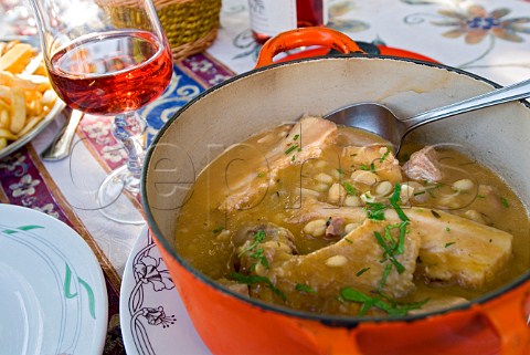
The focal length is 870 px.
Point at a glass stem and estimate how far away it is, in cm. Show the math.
Pixel: (133, 146)
Edges: (128, 112), (135, 192)
Apparent size = √((135 − 128)² + (192 − 112)²) = 80 px
Real size ≈ 6.7 cm
Depth = focal length × real size ÷ apparent size = 870 × 6.7 ÷ 80 = 72.9 cm
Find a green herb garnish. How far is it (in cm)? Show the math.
Pixel: (379, 303)
Edges: (340, 295), (419, 309)
Apparent size = √((419 − 340)² + (309 − 295)²) = 80 px
Real size ≈ 4.6 cm
Depth = focal length × real size ÷ apparent size = 870 × 4.6 ÷ 80 = 50.0 cm
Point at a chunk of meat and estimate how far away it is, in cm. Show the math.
Pixel: (438, 242)
Edges: (304, 205), (507, 260)
Apparent size = √((507 − 304)² + (260 − 205)²) = 210 px
Real size ≈ 13.3 cm
Depth = focal length × real size ÷ apparent size = 870 × 13.3 ÷ 210 = 55.1 cm
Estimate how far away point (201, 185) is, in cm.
64.3
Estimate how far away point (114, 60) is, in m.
0.74
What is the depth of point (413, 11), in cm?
95.1
